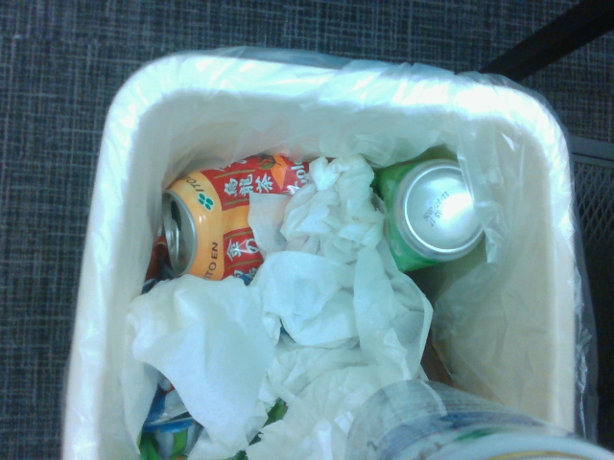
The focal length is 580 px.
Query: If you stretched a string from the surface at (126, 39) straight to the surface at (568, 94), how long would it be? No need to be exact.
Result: 43 cm
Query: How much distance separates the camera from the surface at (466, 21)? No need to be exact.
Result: 58 cm
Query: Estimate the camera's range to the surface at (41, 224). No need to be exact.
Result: 50 cm
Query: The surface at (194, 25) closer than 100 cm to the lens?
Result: Yes
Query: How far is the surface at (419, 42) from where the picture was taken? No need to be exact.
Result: 57 cm
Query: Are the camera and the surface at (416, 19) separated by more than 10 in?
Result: Yes
